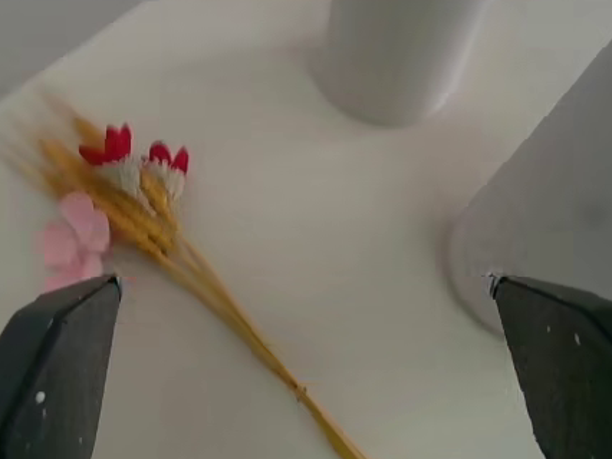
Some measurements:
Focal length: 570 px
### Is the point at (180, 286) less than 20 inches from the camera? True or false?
True

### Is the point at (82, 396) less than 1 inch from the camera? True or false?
False

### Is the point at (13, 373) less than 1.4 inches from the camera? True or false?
False

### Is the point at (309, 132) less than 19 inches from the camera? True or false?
True

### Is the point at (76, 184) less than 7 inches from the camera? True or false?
False

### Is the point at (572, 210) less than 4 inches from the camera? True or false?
False

